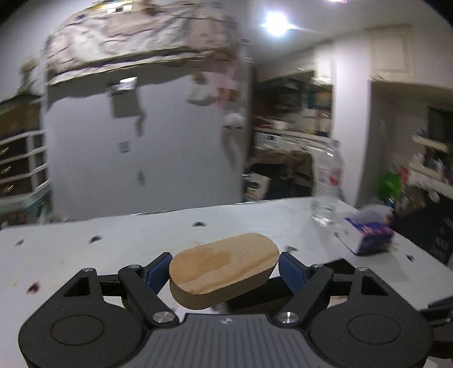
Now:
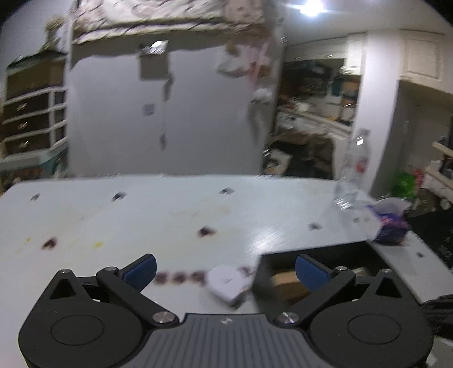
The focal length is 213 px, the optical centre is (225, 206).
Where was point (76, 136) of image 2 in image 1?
[58, 179]
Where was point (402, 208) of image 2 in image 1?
[383, 213]
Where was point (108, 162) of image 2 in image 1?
[91, 202]
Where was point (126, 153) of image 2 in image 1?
[107, 192]
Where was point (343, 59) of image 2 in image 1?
[313, 71]
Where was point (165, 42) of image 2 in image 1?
[133, 78]
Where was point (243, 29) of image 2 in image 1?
[208, 55]
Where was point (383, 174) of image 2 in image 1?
[367, 179]
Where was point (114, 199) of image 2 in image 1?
[91, 241]
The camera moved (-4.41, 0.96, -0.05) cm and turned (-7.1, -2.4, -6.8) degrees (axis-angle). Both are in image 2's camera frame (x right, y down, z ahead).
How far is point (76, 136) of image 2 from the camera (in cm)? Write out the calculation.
Same point in image 1: (58, 179)
Lens distortion: too large to triangulate
Depth by eye ≈ 87.2 cm
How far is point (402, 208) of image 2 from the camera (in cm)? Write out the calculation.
Same point in image 1: (383, 213)
Lens distortion: too large to triangulate
Depth by eye ≈ 39.1 cm
